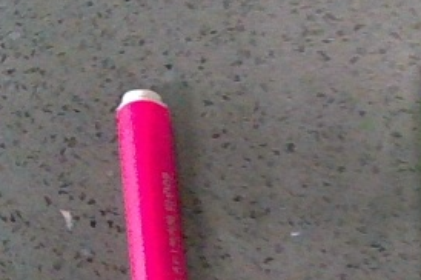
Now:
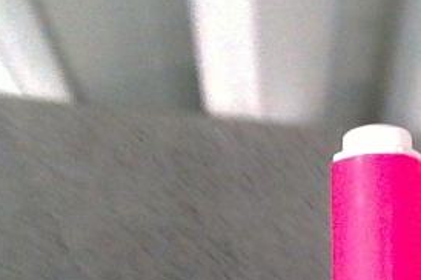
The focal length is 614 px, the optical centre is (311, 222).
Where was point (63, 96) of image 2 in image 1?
out of view
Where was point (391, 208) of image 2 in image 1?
moved
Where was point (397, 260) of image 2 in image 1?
moved
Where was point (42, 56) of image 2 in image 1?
out of view
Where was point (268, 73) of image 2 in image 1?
out of view
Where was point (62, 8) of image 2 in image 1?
out of view
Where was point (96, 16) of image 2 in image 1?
out of view
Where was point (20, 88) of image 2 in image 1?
out of view
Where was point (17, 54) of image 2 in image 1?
out of view
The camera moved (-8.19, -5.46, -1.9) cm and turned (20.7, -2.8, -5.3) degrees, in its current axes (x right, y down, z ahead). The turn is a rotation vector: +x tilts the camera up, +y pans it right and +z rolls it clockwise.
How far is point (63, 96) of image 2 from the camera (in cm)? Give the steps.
Match in image 1: out of view, so can't triangulate
Depth by eye ≈ 32.3 cm
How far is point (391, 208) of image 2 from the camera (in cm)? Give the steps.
Match in image 1: it moved, so can't triangulate
Depth by eye ≈ 9.1 cm
